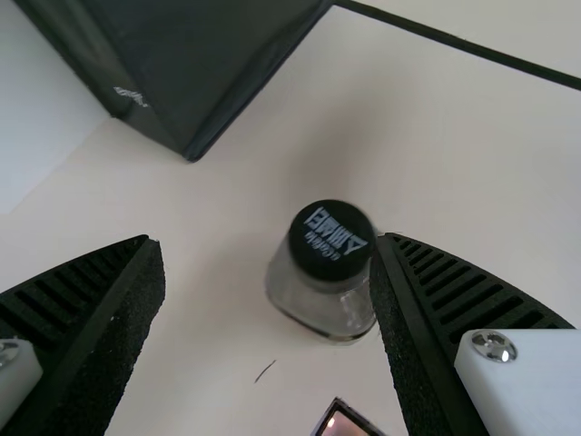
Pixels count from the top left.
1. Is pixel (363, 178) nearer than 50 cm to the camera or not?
yep
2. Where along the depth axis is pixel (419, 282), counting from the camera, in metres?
0.095 m
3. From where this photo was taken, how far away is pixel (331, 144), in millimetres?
362 mm
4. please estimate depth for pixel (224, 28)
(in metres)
0.322 m
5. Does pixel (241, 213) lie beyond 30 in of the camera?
nope
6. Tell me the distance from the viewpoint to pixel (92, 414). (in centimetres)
7.4 cm
